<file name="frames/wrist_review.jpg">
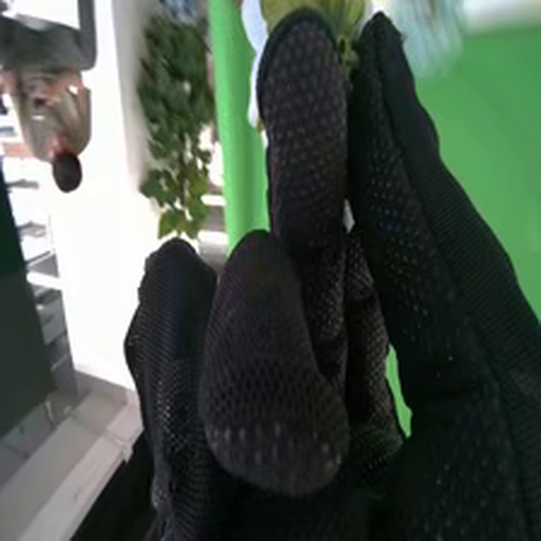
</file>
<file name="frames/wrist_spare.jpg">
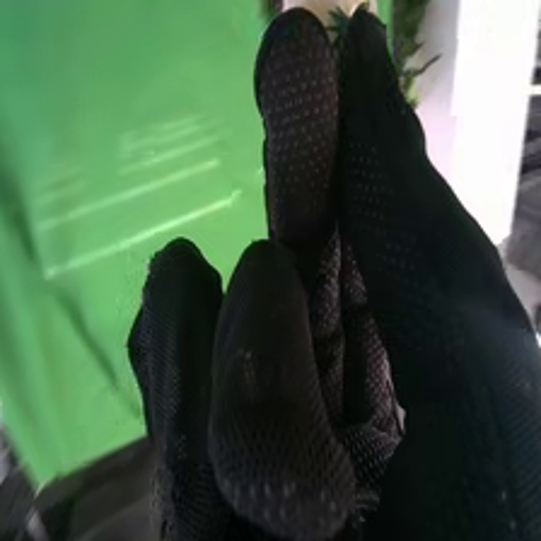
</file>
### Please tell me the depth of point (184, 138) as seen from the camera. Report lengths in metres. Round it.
1.1

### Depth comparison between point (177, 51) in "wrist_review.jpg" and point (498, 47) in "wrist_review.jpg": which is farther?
point (177, 51) in "wrist_review.jpg"

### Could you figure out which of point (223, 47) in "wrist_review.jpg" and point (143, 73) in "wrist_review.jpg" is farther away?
point (143, 73) in "wrist_review.jpg"

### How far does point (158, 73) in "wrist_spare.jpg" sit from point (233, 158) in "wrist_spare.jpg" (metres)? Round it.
0.3

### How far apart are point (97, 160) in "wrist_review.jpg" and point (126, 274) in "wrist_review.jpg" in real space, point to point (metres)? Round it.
0.7

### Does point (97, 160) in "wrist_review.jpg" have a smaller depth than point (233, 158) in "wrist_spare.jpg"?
No

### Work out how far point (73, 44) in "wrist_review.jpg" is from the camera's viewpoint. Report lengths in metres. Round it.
1.8

